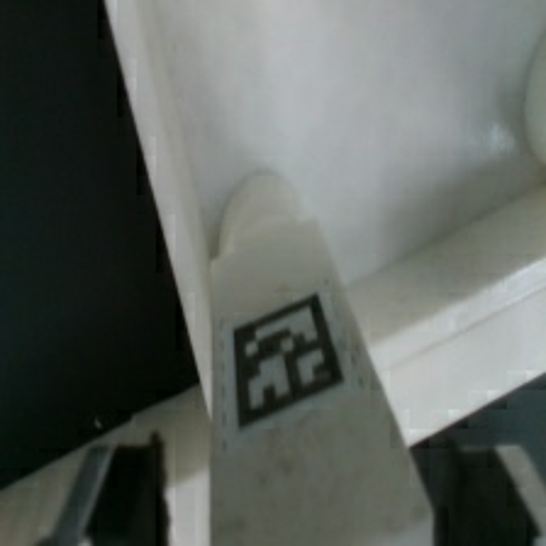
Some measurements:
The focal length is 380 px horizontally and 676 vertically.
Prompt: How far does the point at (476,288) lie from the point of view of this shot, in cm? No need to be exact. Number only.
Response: 13

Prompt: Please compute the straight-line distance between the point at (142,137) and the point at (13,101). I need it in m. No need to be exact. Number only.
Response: 0.05

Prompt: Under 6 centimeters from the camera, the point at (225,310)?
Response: nope

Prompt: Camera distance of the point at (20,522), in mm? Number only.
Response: 144

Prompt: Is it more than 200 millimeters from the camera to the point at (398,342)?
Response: nope

